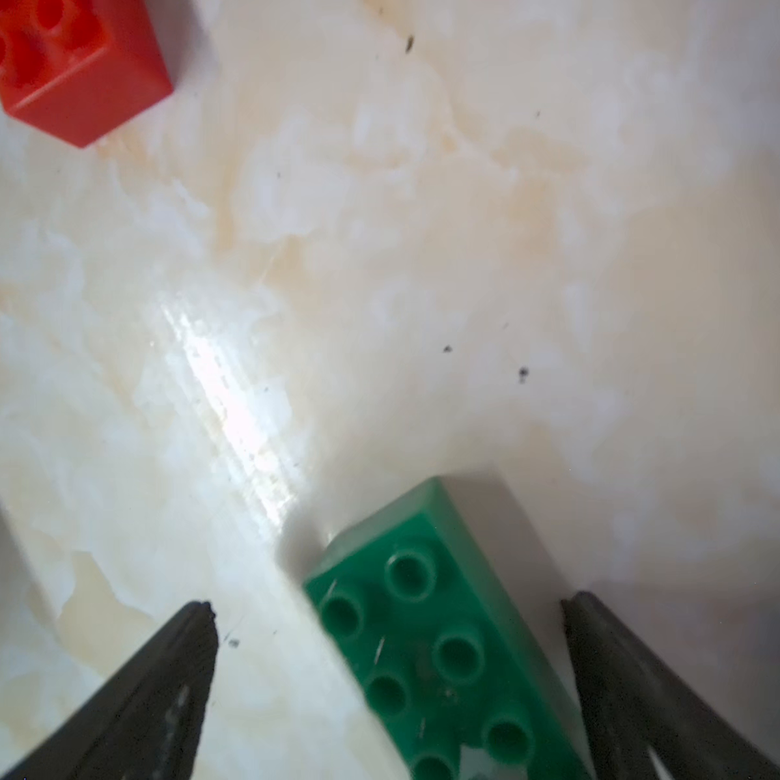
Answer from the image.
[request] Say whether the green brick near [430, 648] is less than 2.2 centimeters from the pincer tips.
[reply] yep
